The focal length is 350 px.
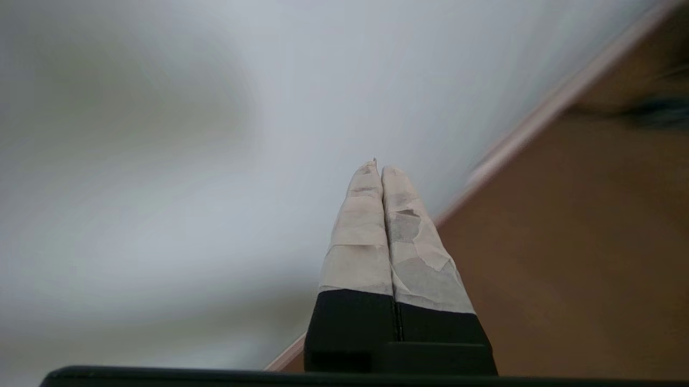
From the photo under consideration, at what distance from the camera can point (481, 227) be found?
3.298 ft

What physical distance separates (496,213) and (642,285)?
0.406 m

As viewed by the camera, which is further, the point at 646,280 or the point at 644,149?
the point at 644,149

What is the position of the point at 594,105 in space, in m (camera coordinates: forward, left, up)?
(1.234, -0.897, 0.323)

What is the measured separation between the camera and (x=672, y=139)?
1.152 m

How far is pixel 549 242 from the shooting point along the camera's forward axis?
3.198 ft

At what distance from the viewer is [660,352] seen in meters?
0.825

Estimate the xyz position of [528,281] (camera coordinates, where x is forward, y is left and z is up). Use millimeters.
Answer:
(921, -489, -232)

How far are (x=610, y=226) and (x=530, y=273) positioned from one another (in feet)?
0.992

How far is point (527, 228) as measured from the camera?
0.997 metres

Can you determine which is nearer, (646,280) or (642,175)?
(646,280)

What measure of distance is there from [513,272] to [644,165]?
61.4 cm

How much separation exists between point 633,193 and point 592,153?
167 millimetres

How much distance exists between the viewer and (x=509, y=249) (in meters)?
0.967

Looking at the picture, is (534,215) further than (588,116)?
No

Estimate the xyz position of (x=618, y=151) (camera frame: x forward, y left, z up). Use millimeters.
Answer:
(1130, -902, 145)

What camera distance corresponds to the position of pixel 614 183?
1069 mm

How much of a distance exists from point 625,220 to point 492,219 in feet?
1.282

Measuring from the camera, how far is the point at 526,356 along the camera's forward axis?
830 millimetres

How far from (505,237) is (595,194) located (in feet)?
1.106

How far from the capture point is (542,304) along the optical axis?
0.890 meters
